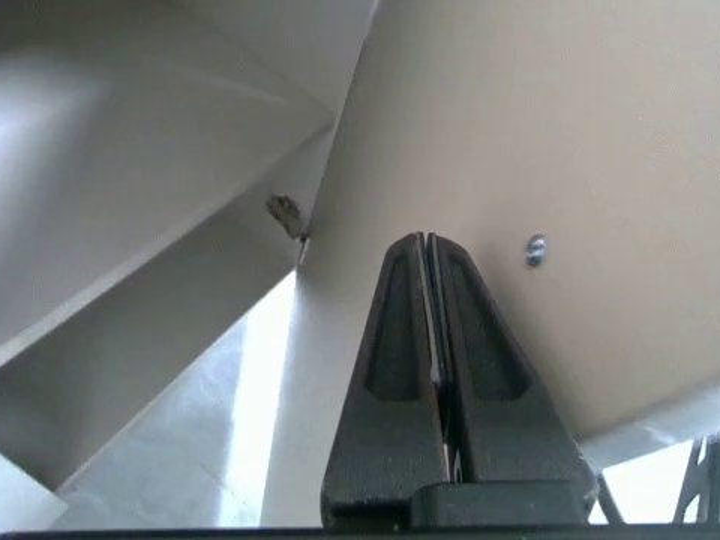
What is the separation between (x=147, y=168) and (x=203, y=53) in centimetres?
15.6

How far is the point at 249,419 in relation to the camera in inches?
30.88

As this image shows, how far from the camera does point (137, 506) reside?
67.1 cm

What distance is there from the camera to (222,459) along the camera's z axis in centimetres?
74.6

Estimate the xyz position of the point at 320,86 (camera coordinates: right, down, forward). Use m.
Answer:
(-0.039, -0.186, 0.501)

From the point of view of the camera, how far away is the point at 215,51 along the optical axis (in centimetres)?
49.1

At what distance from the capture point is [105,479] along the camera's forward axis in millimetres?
658

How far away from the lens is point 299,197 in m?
0.623

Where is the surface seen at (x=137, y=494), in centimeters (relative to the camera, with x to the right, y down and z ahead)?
(-30.1, 30.5, 67.6)

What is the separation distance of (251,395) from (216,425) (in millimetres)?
68

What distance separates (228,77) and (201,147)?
0.098m

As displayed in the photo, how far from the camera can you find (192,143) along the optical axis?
426 millimetres

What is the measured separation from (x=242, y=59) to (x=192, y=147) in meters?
0.136

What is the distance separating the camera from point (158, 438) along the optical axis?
2.337ft
